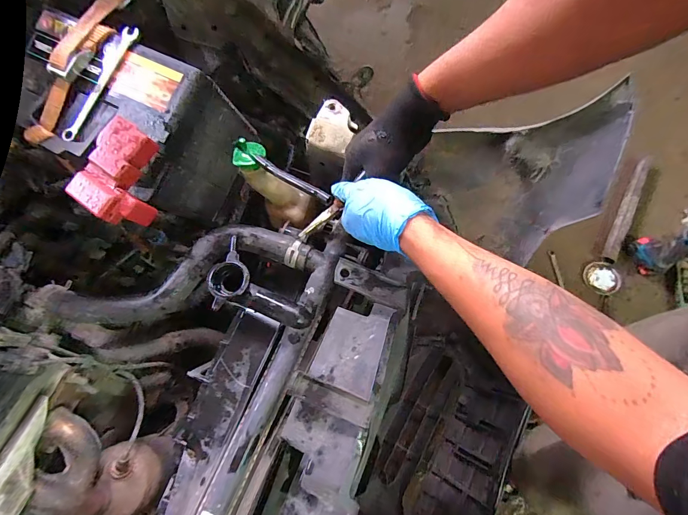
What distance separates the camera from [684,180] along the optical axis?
48.05 inches

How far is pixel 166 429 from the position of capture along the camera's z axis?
706 mm

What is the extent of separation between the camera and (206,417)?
1.441ft

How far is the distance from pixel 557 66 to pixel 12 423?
2.259 ft

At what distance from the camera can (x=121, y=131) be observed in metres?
0.372

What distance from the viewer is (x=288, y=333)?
16.57 inches

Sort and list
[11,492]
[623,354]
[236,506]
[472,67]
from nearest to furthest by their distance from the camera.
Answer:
[623,354], [472,67], [236,506], [11,492]

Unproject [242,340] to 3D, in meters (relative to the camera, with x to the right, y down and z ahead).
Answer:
(-0.132, 0.108, 0.464)

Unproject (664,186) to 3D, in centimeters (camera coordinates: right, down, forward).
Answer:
(110.6, -24.7, 123.1)

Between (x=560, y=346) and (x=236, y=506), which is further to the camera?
(x=236, y=506)

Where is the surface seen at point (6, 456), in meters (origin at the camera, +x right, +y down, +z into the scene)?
(-0.408, 0.241, 0.431)

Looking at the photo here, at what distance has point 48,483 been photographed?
471mm

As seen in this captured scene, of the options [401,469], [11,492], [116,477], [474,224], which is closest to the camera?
[11,492]

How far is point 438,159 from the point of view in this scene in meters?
0.982

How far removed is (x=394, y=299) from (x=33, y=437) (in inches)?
19.29

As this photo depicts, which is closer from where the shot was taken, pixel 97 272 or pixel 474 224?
pixel 97 272

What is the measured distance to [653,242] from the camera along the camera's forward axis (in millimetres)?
1083

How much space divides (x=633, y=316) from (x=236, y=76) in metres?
1.241

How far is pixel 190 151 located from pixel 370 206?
0.258 meters

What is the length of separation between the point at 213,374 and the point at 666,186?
5.088 feet

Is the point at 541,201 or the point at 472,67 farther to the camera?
the point at 541,201

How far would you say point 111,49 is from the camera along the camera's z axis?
437 millimetres

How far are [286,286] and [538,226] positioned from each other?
2.461 feet
